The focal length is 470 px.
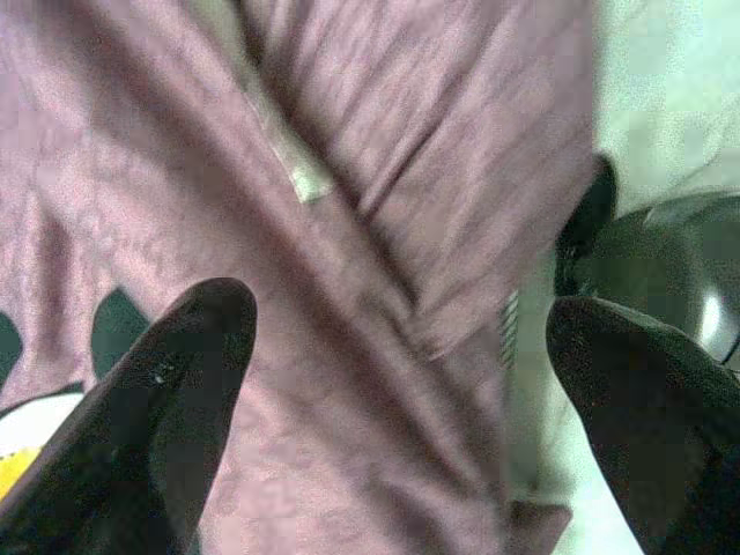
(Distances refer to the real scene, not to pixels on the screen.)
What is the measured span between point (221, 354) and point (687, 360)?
0.242ft

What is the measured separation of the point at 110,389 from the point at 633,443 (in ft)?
0.26

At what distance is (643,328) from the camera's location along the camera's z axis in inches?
3.03

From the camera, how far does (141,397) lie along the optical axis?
6.1 centimetres

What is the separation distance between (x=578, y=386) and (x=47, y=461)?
0.09 m

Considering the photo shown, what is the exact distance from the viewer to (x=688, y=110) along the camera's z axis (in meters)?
0.50

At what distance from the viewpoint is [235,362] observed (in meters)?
0.09

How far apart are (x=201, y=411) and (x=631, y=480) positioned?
0.07 m

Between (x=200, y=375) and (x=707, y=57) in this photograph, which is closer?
(x=200, y=375)

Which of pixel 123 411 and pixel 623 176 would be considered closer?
pixel 123 411

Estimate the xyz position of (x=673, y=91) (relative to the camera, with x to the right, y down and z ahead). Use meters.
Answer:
(0.324, -0.201, 0.502)

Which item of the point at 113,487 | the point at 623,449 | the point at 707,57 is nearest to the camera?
the point at 113,487

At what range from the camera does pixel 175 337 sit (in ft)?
0.24

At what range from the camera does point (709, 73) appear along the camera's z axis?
1.618 ft

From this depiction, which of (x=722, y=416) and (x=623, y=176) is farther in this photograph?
(x=623, y=176)

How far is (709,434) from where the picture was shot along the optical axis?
6.0cm

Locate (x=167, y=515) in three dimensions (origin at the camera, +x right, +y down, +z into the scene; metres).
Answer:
(-0.029, 0.033, 0.066)

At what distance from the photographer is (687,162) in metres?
0.51

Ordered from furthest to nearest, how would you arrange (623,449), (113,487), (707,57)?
(707,57) > (623,449) > (113,487)

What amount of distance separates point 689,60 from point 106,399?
0.62m

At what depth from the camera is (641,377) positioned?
74 mm

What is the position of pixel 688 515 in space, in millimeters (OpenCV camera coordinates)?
(43, 32, 64)

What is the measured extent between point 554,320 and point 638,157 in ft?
1.68
